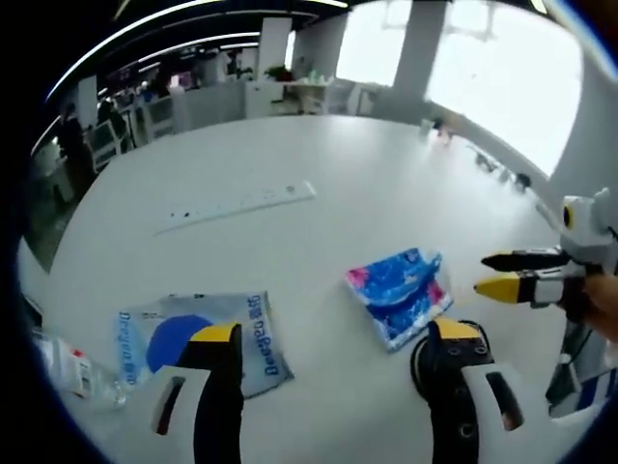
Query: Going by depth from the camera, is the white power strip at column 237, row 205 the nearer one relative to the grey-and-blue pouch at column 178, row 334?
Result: No.
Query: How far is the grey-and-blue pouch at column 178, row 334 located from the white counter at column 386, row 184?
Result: 465 mm.
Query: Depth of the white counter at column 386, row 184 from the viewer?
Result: 440 mm.
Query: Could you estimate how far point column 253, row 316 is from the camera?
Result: 192 mm.
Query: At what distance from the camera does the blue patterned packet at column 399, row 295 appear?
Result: 219 mm.
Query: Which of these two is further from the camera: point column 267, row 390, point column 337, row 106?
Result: Point column 337, row 106.
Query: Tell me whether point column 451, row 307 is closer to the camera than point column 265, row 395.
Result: No.
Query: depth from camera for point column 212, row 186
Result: 358 mm.
